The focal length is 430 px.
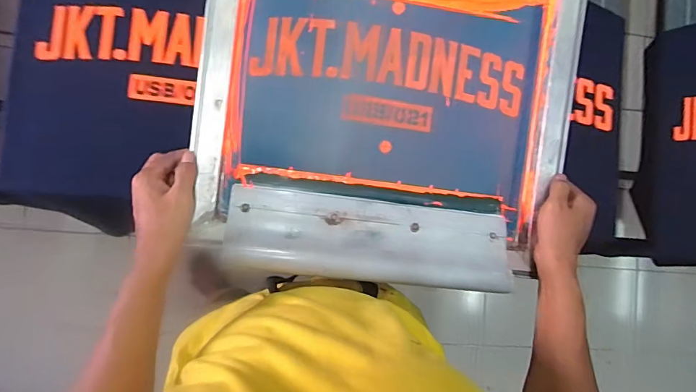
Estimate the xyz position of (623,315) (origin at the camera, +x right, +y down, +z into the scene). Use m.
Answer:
(1.087, 0.473, 1.683)

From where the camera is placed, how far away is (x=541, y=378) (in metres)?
0.482

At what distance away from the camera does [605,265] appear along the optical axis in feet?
5.578

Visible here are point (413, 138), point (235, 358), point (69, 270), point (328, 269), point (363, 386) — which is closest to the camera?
point (363, 386)

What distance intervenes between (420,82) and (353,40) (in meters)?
0.101

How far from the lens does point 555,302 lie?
0.499 metres

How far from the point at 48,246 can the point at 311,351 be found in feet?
4.502

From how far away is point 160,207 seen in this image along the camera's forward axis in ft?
1.441

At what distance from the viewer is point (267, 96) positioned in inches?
20.90

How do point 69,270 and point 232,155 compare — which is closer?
point 232,155

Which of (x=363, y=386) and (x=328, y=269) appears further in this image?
(x=328, y=269)

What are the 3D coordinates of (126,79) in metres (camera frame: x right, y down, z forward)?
(-0.298, -0.156, 0.572)

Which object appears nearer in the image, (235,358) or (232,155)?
(235,358)

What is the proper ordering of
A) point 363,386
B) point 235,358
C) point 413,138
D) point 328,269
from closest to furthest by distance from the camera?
point 363,386, point 235,358, point 328,269, point 413,138

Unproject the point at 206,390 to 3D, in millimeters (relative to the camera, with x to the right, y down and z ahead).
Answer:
(-104, 143, 308)

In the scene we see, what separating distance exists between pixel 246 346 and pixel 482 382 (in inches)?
47.08

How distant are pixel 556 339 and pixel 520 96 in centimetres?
30.9

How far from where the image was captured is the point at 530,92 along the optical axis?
57.9 cm

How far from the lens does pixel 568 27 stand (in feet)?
1.823

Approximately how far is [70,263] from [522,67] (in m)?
1.467

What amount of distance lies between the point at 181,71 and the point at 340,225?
0.309 metres

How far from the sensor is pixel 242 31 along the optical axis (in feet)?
1.698

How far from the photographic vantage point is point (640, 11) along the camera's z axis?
2.510 feet
